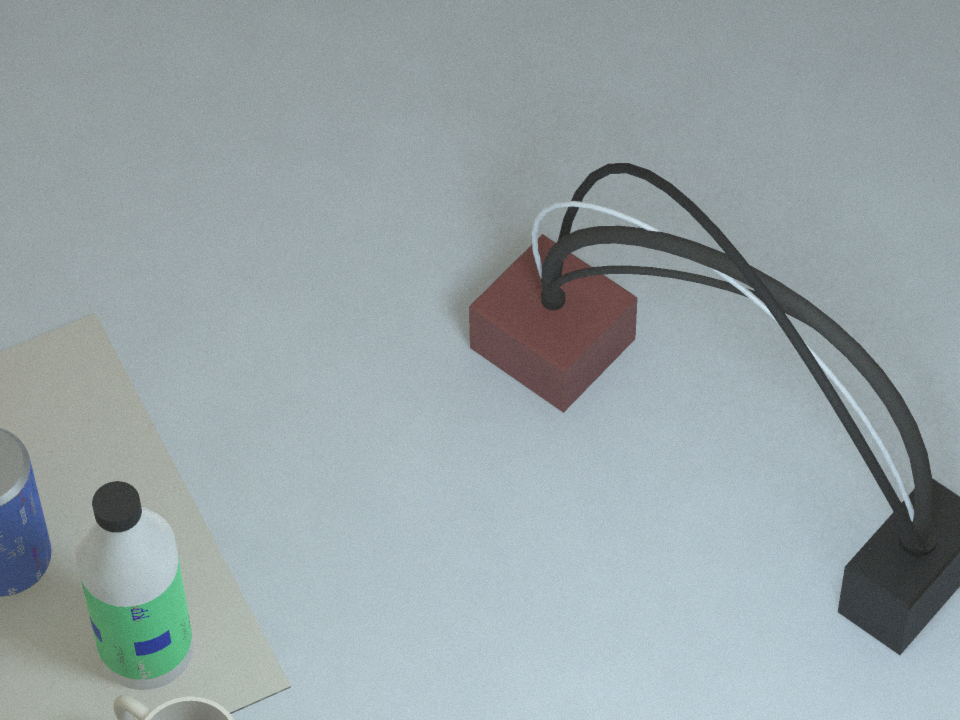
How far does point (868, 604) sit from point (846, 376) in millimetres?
210

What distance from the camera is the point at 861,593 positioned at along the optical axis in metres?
2.19

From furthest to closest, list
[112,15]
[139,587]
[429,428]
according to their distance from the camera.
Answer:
[112,15], [429,428], [139,587]

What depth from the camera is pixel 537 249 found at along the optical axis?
2.25m

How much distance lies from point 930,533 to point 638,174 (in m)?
0.31

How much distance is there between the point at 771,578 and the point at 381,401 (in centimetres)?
30.6

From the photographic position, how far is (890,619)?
218.4cm

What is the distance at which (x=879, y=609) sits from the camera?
2.19 meters

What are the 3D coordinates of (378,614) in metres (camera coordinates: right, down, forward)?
(-0.069, 0.173, 2.235)

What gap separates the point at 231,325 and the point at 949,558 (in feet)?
1.80

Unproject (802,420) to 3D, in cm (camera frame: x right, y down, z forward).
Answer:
(22.7, 4.3, 231.6)

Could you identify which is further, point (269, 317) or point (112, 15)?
point (112, 15)

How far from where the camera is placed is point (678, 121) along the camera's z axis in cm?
246.4

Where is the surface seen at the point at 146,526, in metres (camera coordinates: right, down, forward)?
(-0.211, 0.105, 2.082)

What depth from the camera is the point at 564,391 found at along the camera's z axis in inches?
90.47

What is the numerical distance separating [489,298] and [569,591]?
0.22m

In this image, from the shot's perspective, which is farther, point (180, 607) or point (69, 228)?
point (69, 228)

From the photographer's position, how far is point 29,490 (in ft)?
7.11

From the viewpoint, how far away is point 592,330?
7.522 ft

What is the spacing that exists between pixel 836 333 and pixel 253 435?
0.46m

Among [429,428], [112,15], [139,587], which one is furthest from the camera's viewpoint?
[112,15]

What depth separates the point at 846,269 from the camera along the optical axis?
7.832 feet
